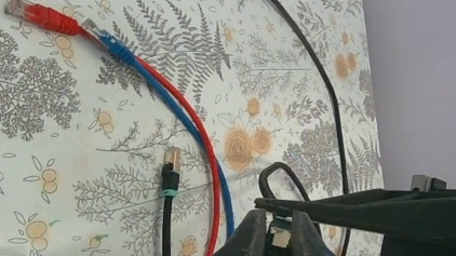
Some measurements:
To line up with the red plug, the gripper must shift left.
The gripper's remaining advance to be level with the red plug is 17.4cm.
